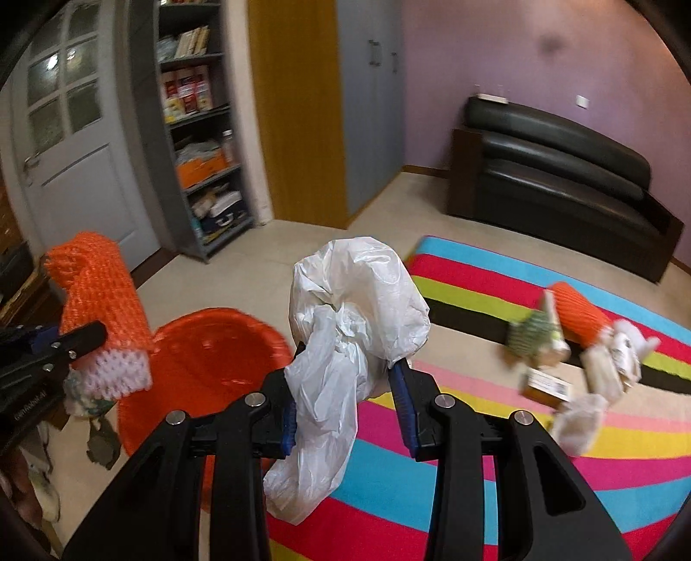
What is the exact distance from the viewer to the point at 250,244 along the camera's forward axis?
4.445 ft

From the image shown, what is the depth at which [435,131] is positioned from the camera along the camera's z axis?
1.868m

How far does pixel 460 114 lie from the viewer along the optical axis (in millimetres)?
1674

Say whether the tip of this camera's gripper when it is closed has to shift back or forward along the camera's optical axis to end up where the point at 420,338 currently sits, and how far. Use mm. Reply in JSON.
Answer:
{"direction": "back", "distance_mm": 26}

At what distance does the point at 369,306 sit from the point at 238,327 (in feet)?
1.005

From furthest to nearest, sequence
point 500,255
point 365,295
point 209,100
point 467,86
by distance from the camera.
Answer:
point 467,86 > point 209,100 > point 500,255 > point 365,295

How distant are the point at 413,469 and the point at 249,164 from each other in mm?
1473

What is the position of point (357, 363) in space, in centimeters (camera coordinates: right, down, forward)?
(0.4, 3.0, 10.0)

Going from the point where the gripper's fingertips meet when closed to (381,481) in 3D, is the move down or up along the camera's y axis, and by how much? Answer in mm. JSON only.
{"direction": "down", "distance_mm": 140}

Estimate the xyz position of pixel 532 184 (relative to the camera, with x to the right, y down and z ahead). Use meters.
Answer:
(1.026, -0.555, 1.139)

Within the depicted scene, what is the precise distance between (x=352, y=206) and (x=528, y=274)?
1.108m

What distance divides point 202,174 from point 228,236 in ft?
1.239

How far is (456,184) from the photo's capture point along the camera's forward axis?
1.378 m

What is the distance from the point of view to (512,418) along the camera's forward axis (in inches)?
2.51

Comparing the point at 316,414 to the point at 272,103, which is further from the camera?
the point at 272,103

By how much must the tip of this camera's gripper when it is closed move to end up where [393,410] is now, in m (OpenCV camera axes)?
(0.046, 0.091, 0.118)

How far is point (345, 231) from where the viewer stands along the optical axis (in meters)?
1.406

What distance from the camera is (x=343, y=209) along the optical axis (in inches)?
52.40

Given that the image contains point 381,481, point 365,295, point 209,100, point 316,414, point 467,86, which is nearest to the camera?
point 316,414

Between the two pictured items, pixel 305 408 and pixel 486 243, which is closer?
pixel 305 408

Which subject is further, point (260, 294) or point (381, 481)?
point (260, 294)

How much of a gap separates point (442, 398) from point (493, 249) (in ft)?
4.542

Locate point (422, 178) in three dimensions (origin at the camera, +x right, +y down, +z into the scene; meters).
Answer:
(0.630, -0.904, 2.065)

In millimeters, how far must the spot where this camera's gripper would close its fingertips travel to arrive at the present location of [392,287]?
48

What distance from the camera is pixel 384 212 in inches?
61.37

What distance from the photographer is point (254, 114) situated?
114.9 cm

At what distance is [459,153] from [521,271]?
3.760 feet
